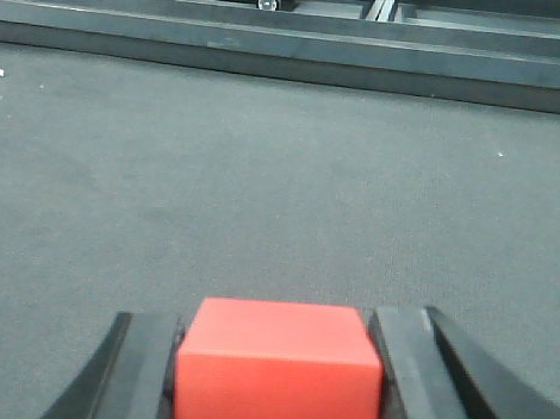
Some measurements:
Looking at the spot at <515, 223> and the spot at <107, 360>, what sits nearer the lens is the spot at <107, 360>.
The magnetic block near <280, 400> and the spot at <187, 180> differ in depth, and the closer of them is the magnetic block near <280, 400>.
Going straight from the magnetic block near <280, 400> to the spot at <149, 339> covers 2.4 cm.
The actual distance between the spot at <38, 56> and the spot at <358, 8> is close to 108.7 cm.
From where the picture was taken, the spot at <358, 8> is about 181.9 cm away.
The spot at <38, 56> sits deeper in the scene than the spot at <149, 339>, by 94.4 cm.
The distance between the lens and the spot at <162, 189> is 69.1 cm.
